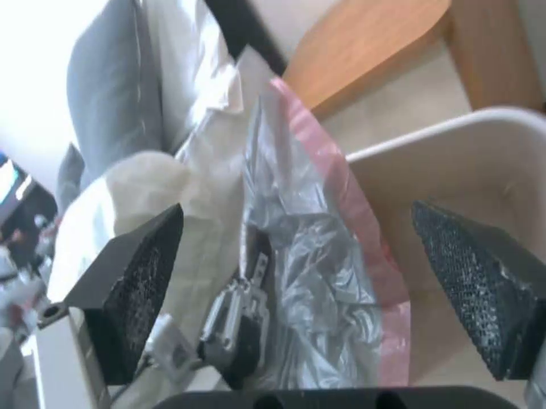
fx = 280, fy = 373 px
The image puts point (262, 114) at a depth of 0.288 m.
The image puts point (386, 45) at a depth of 0.331 m.
The image puts point (438, 115) at a depth of 0.349 m.
The image puts point (155, 176) at a depth of 0.442 m.
The image puts point (340, 90) at a depth of 0.365 m.
